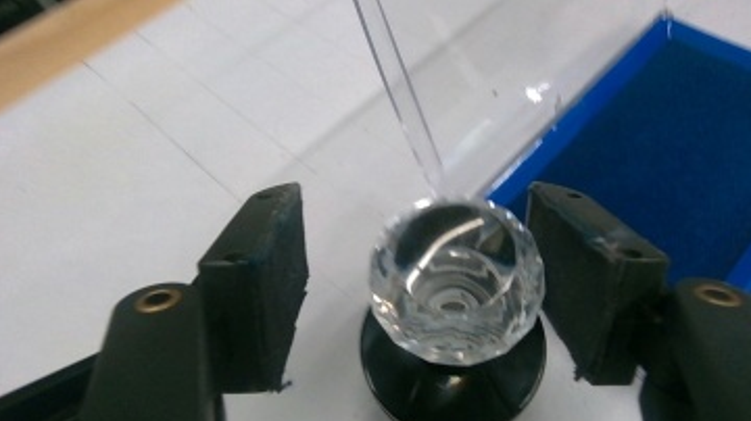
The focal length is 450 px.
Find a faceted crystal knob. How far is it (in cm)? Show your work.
Location: (457, 284)
Opposite edges: (456, 203), (456, 365)
Size in the image = 365 − 203 = 162 px
Real size ≈ 3.3 cm
Distance from the camera = focal length × real size / size in the image = 450 × 3.3 / 162 = 9.2 cm
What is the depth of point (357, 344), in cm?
15.2
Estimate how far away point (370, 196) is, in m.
0.181
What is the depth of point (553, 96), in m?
0.197
